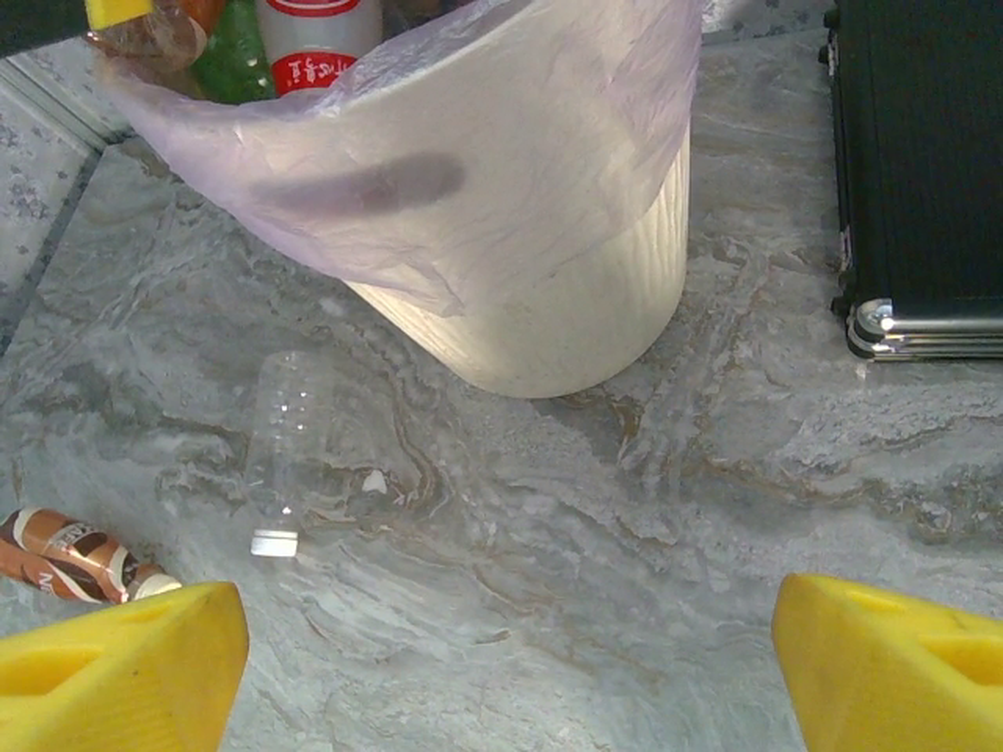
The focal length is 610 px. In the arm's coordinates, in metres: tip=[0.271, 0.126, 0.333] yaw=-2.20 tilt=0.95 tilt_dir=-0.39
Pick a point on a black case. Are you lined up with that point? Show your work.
Black case: pixel (917, 157)
Going straight down, the gripper lands at: (684, 664)
Error right in the picture ≈ 0.186 m
Error up in the picture ≈ 0.274 m
Picture right, in the arm's axes = (cos(yaw), sin(yaw)) = (cos(-2.20), sin(-2.20)) = (-0.589, -0.808)
Picture up, in the arm's axes = (-sin(yaw), cos(yaw)) = (0.808, -0.589)
Move = error right * picture right + error up * picture up = 0.186 * (-0.589, -0.808) + 0.274 * (0.808, -0.589) = (0.112, -0.312) m
New position = tip + move = (0.271, 0.126) + (0.112, -0.312) = (0.383, -0.186) m
Distance to move = sqrt(0.112^2 + (-0.312)^2) = 0.331 m
Lined up (within 0.02 m)? 0.331 >= 0.02, so no
